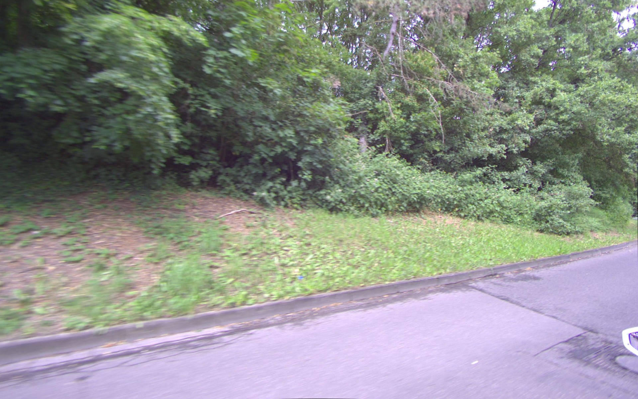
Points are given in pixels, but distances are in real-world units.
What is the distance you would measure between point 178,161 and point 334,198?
4.01m

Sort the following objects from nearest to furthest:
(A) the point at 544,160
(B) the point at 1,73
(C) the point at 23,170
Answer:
(B) the point at 1,73 → (C) the point at 23,170 → (A) the point at 544,160

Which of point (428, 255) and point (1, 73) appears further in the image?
point (428, 255)

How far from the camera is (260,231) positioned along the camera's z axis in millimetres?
6179

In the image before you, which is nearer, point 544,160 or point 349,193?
point 349,193

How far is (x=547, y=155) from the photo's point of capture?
15.6m

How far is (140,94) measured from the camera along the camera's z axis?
4.26 m

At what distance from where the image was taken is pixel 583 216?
15.0 m

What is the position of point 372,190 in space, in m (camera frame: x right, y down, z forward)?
(1.45, -0.31, 9.26)

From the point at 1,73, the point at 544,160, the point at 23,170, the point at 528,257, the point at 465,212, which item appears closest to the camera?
the point at 1,73

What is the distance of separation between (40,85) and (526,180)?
1650 centimetres

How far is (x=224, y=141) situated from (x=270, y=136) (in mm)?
1338

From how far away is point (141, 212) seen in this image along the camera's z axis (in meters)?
5.97

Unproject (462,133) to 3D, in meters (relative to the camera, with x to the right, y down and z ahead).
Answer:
(6.62, -3.08, 15.35)

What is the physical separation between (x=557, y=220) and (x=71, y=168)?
50.9 feet

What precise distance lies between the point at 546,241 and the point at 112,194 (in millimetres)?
11472

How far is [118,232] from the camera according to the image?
17.5 feet

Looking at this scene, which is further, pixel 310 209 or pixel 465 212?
pixel 465 212

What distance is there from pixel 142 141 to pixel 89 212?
1499 mm

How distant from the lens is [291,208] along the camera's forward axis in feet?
25.5

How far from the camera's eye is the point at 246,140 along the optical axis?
8.56m

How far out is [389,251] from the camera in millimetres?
6832

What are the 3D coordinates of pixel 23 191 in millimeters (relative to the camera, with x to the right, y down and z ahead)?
(-5213, -183, 5728)
